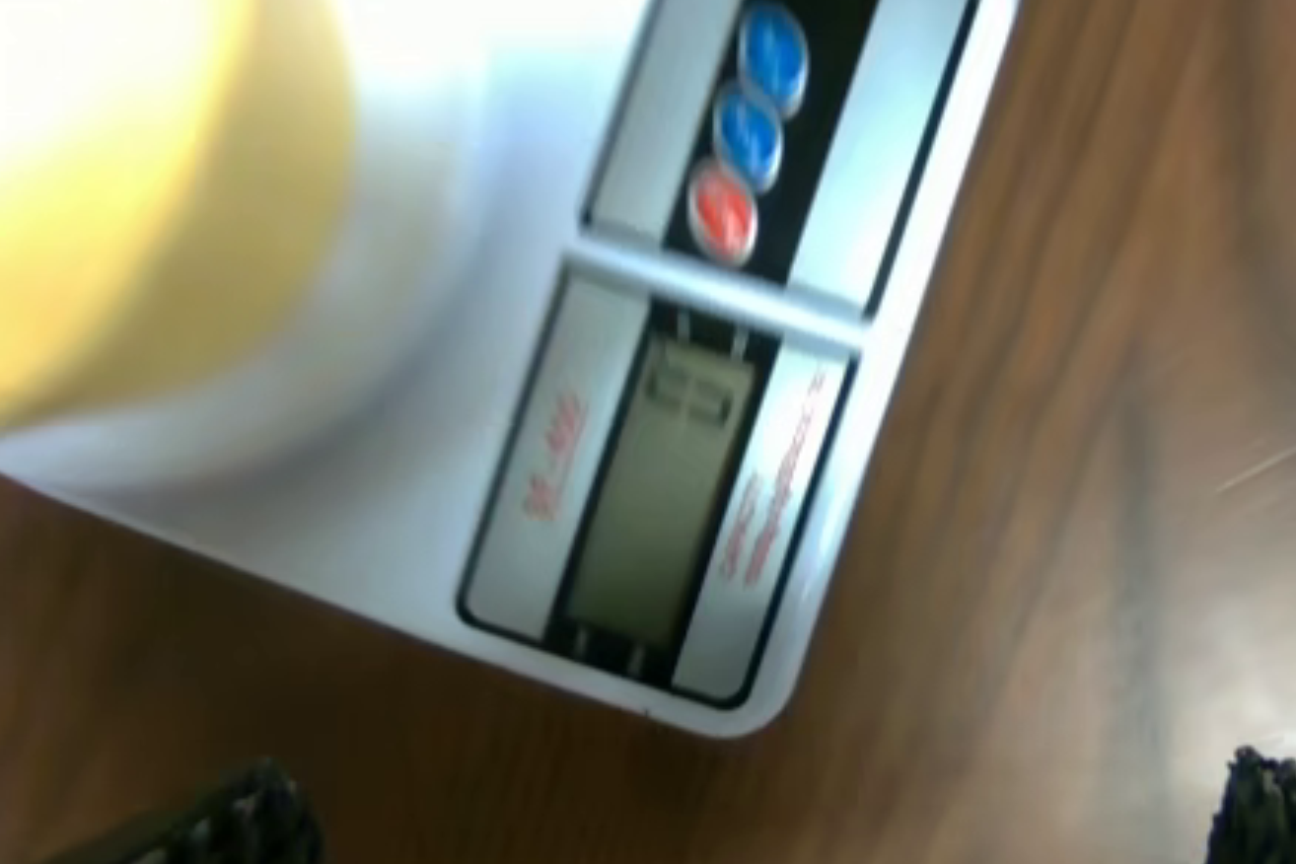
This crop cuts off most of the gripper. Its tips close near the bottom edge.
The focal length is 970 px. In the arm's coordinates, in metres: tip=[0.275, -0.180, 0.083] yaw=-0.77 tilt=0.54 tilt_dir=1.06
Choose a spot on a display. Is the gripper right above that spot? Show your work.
Display: at (687, 400)
Spot straight below the gripper: (835, 693)
Gap right in the image ~ -0.026 m
Gap up in the image ~ 0.054 m
Image right, in the arm's axes = (cos(yaw), sin(yaw)) = (cos(-0.77), sin(-0.77)) = (0.718, -0.696)
Image up, in the arm's axes = (-sin(yaw), cos(yaw)) = (0.696, 0.718)
Move = gap right * image right + gap up * image up = -0.026 * (0.718, -0.696) + 0.054 * (0.696, 0.718) = (0.019, 0.057) m
New position = tip + move = (0.275, -0.180) + (0.019, 0.057) = (0.294, -0.123) m
Distance to move = sqrt(0.019**2 + 0.057**2) = 0.060 m
Lined up (within 0.02 m)? 0.060 >= 0.02, so no
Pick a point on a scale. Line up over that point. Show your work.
Scale: at (531, 454)
Spot straight below the gripper: (835, 693)
Gap right in the image ~ -0.053 m
Gap up in the image ~ 0.045 m
Image right, in the arm's axes = (cos(yaw), sin(yaw)) = (cos(-0.77), sin(-0.77)) = (0.718, -0.696)
Image up, in the arm's axes = (-sin(yaw), cos(yaw)) = (0.696, 0.718)
Move = gap right * image right + gap up * image up = -0.053 * (0.718, -0.696) + 0.045 * (0.696, 0.718) = (-0.007, 0.069) m
New position = tip + move = (0.275, -0.180) + (-0.007, 0.069) = (0.268, -0.111) m
Distance to move = sqrt((-0.007)**2 + 0.069**2) = 0.069 m
Lined up before moving (within 0.02 m)? 0.069 >= 0.02, so no
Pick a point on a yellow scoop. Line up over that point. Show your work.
Yellow scoop: at (84, 102)
Spot straight below the gripper: (835, 693)
Gap right in the image ~ -0.131 m
Gap up in the image ~ 0.106 m
Image right, in the arm's axes = (cos(yaw), sin(yaw)) = (cos(-0.77), sin(-0.77)) = (0.718, -0.696)
Image up, in the arm's axes = (-sin(yaw), cos(yaw)) = (0.696, 0.718)
Move = gap right * image right + gap up * image up = -0.131 * (0.718, -0.696) + 0.106 * (0.696, 0.718) = (-0.020, 0.167) m
New position = tip + move = (0.275, -0.180) + (-0.020, 0.167) = (0.255, -0.013) m
Distance to move = sqrt((-0.020)**2 + 0.167**2) = 0.168 m
Lined up before moving (within 0.02 m)? 0.168 >= 0.02, so no
